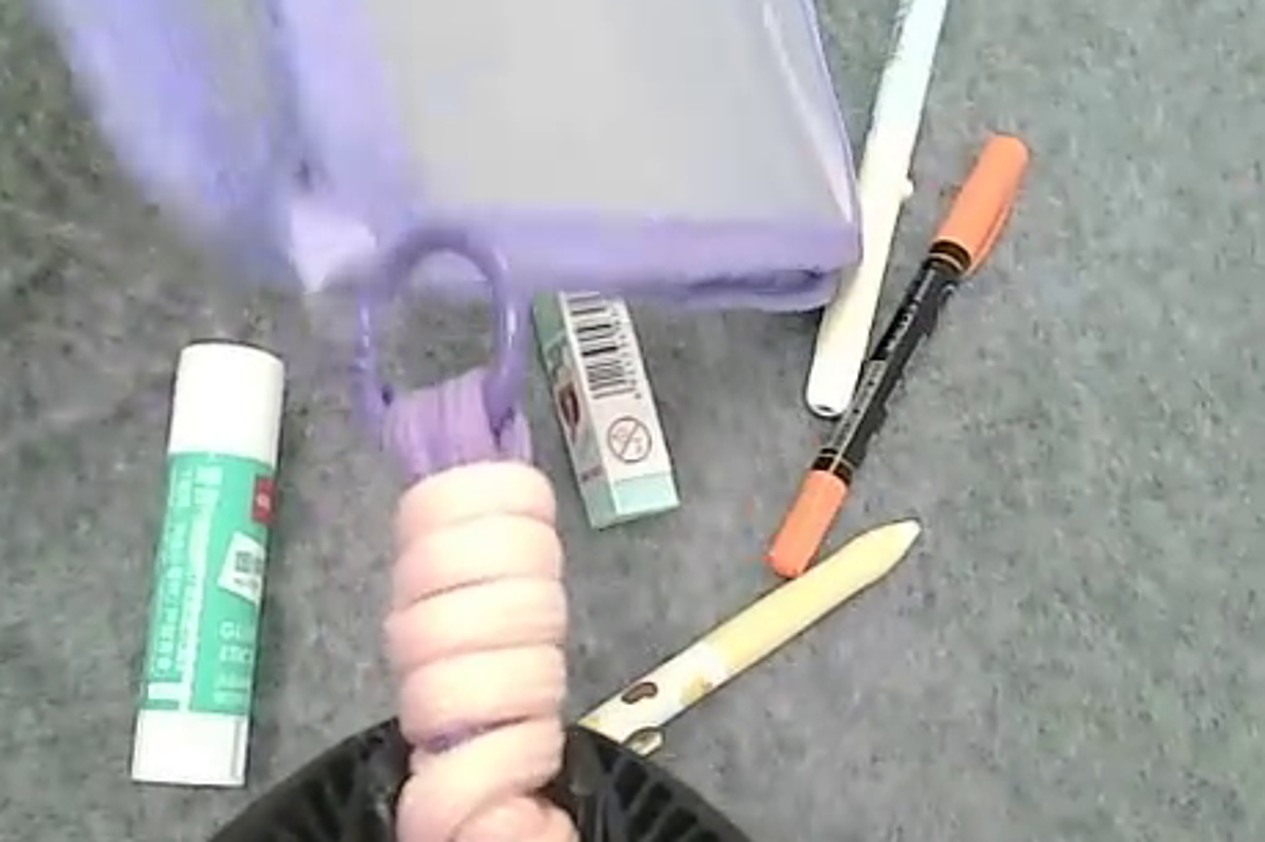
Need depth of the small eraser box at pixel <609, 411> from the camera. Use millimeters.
262 millimeters.
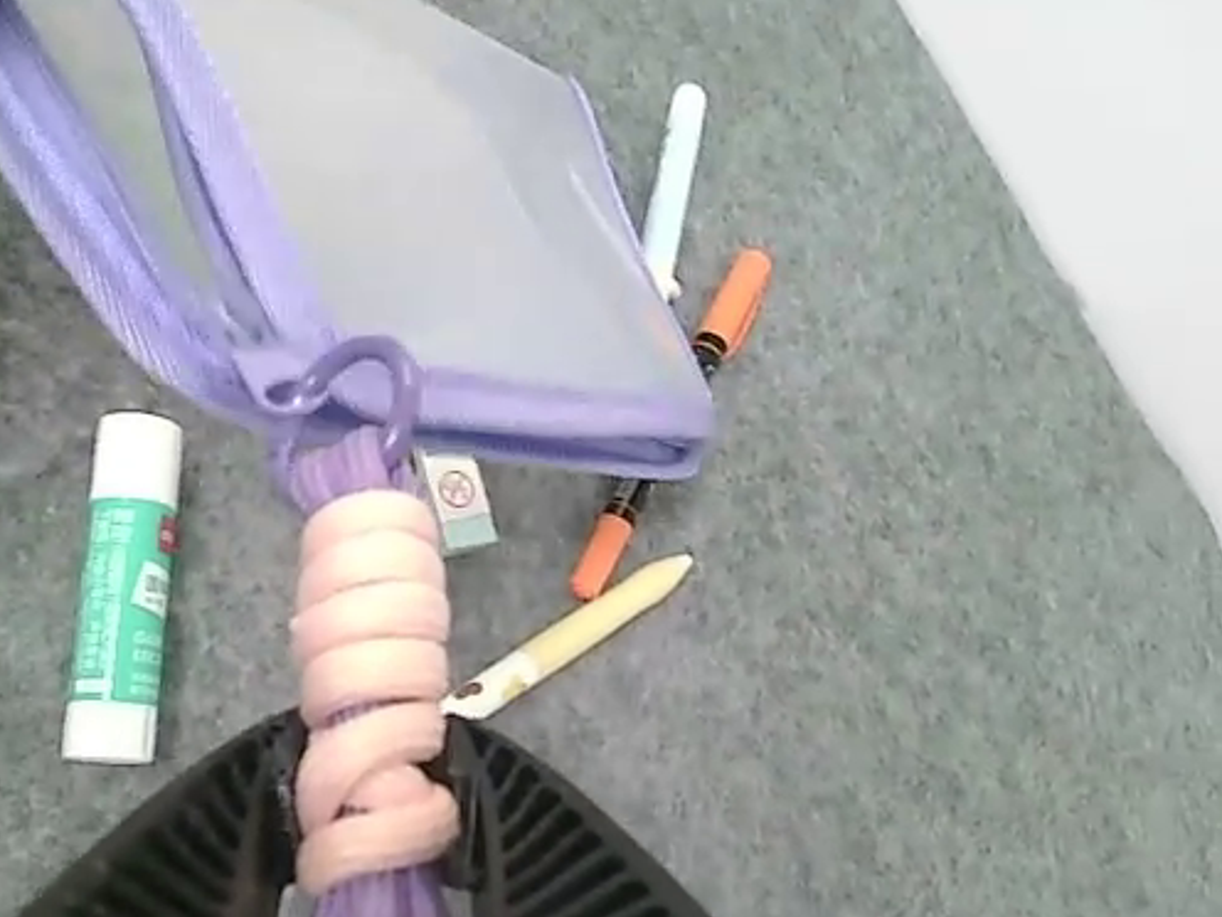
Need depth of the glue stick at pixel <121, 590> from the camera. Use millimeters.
250 millimeters.
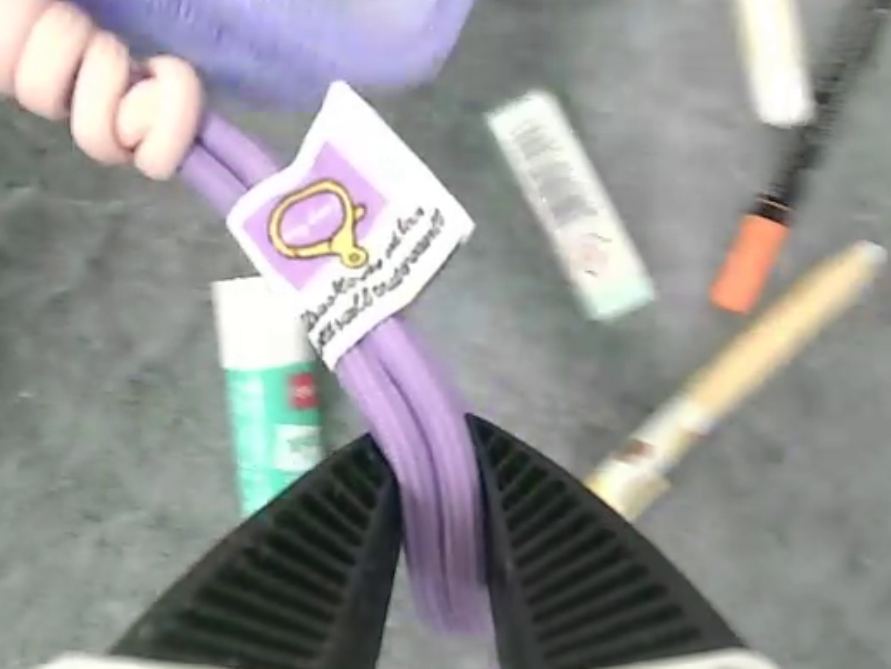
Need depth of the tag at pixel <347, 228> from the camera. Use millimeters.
111 millimeters.
